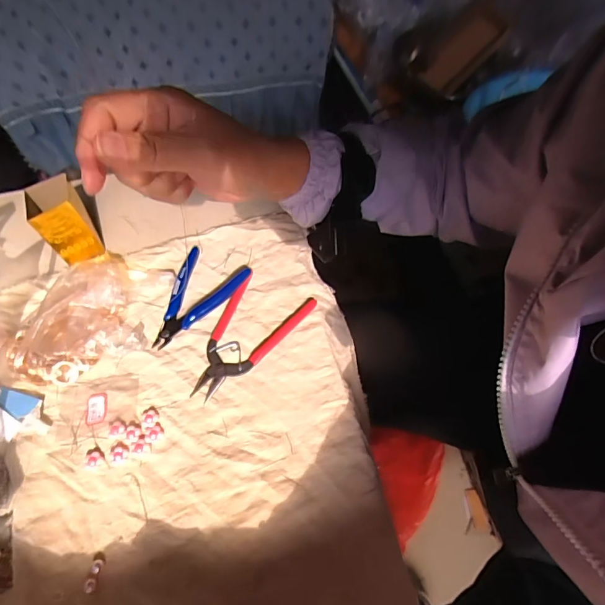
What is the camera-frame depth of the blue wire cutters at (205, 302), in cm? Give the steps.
Opposite edges: (199, 248), (159, 348)
True size parallel to the image plane ≈ 11.8 cm
Size in the image = √((199 − 159)² + (348 − 248)²) = 108 px
Focal length ≈ 400 px
Distance from the camera = focal length × true size / size in the image = 400 × 11.8 / 108 = 43.7 cm
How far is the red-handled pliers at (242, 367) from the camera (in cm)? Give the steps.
Opposite edges: (189, 396), (316, 300)
True size parallel to the image plane ≈ 16.0 cm
Size in the image = √((316 − 189)² + (396 − 300)²) = 159 px
Distance from the camera = focal length × true size / size in the image = 400 × 16.0 / 159 = 40.3 cm
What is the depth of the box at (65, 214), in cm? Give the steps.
Opposite edges: (40, 181), (80, 262)
True size parallel to the image plane ≈ 9.8 cm
Size in the image = √((80 − 40)² + (262 − 181)²) = 90 px
Distance from the camera = focal length × true size / size in the image = 400 × 9.8 / 90 = 43.6 cm
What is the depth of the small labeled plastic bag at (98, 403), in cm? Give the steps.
Opposite edges: (57, 404), (137, 404)
True size parallel to the image plane ≈ 7.4 cm
Size in the image = 137 − 57 = 80 px
Distance from the camera = focal length × true size / size in the image = 400 × 7.4 / 80 = 37.0 cm
